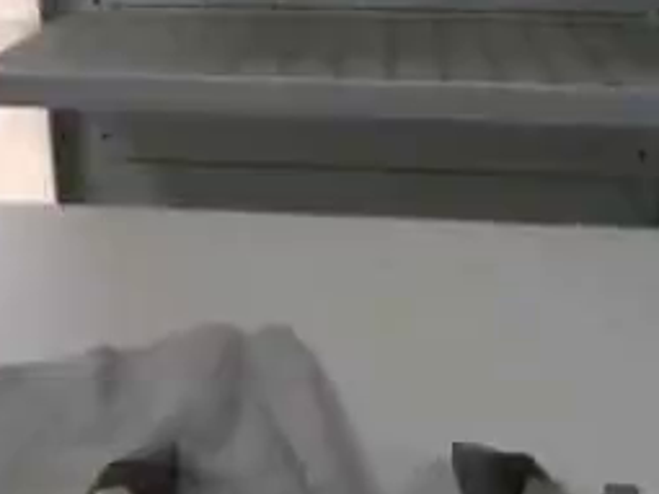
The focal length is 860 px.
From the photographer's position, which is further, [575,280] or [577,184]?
[577,184]

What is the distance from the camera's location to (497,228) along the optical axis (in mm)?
383

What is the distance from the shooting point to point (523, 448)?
23.7cm

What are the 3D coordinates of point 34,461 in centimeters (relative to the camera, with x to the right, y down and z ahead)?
(-8.0, 5.8, 22.6)

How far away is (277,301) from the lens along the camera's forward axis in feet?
1.03

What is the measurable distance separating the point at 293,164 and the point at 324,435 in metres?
1.06

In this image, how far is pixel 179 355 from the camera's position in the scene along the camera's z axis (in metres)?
0.26

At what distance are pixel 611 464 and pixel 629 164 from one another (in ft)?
3.51

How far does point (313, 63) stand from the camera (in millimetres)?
945

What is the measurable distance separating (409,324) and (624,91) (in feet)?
2.14

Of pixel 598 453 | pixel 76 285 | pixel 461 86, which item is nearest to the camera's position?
pixel 598 453

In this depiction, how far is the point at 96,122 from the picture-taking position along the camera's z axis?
1.28 m

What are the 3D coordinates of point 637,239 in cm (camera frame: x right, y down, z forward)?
(13.2, -0.3, 37.3)

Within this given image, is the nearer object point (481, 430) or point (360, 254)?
point (481, 430)

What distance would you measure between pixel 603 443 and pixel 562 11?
1.05 m

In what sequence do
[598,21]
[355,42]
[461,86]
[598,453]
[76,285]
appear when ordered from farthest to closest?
1. [598,21]
2. [355,42]
3. [461,86]
4. [76,285]
5. [598,453]

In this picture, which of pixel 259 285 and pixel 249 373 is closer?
pixel 249 373

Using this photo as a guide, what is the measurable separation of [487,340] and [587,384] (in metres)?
0.04

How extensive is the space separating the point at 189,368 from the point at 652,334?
15.9 cm

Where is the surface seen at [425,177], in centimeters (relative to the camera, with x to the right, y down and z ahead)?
(13.7, -9.9, 125.7)

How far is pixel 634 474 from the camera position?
0.745 feet

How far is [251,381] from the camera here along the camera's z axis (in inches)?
10.25

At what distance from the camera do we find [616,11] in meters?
1.19
